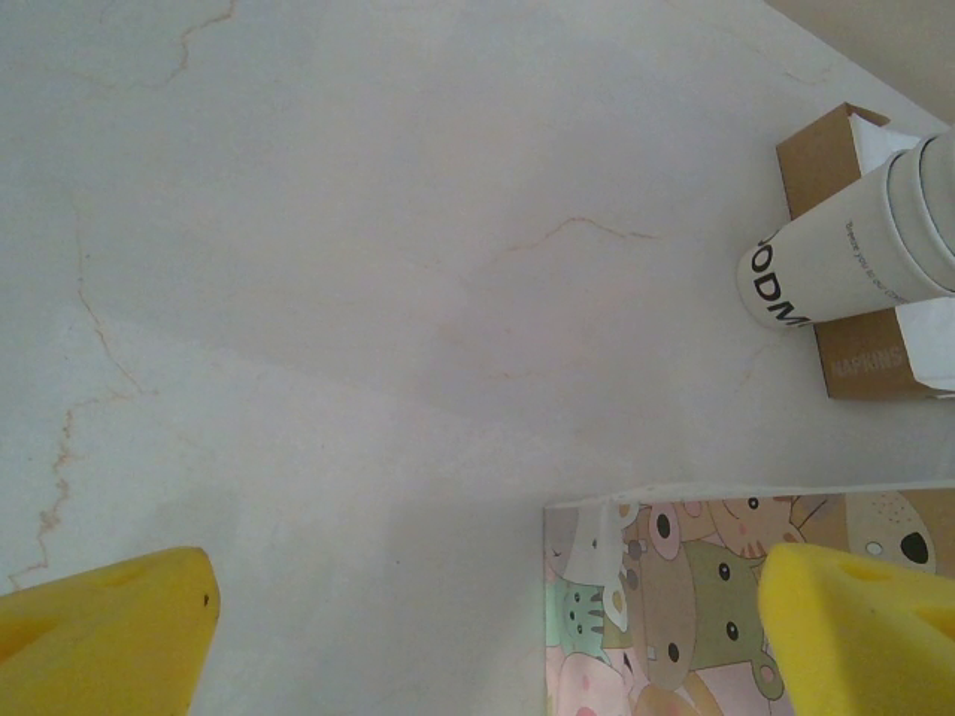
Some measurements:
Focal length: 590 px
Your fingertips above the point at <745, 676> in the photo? yes
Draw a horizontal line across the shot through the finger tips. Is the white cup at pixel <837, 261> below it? no
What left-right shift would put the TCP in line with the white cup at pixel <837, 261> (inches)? right: 8.0 in
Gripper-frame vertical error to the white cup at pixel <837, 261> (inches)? down: 0.9 in
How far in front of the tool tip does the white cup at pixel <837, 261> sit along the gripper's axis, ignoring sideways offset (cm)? 25.7 cm
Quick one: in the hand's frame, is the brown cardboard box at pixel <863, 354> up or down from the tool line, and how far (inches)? down: 3.8 in
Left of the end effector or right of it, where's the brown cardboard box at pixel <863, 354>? right
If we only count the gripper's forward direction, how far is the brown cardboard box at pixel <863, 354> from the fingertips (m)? 0.288 m
